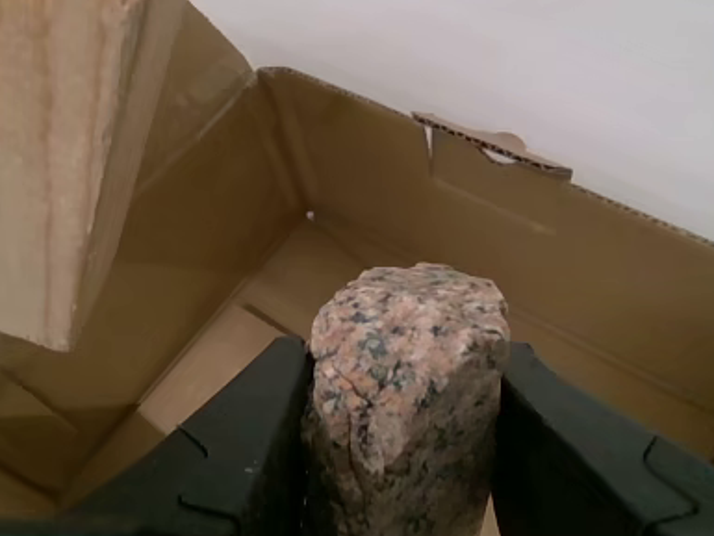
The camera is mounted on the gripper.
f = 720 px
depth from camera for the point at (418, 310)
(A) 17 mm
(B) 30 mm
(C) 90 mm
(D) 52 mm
C
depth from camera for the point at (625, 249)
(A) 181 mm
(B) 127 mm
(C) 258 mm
C
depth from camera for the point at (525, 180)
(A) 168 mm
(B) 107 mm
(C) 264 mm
C
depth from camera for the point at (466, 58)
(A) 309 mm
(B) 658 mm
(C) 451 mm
C
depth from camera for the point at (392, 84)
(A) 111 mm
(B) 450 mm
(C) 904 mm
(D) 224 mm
B
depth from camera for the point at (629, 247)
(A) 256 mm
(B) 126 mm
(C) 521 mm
A
